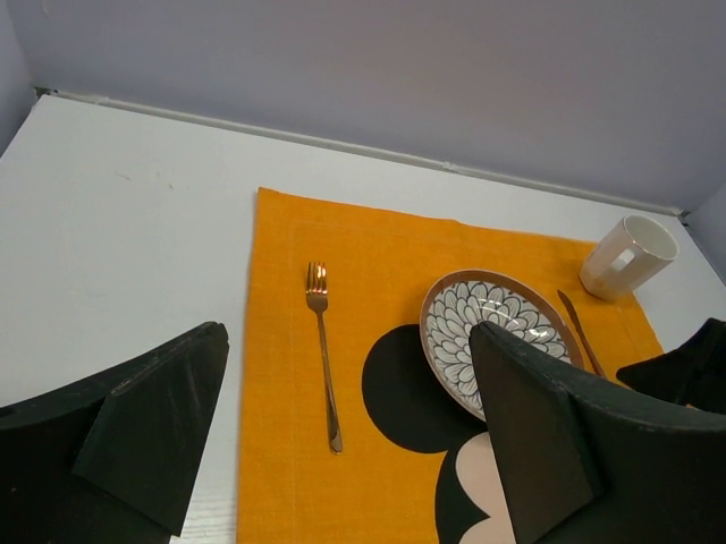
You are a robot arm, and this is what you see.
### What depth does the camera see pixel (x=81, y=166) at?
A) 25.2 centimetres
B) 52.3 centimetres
B) 52.3 centimetres

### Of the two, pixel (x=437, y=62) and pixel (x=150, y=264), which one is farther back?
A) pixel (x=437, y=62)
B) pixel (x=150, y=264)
A) pixel (x=437, y=62)

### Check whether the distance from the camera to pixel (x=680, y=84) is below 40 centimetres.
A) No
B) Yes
A) No

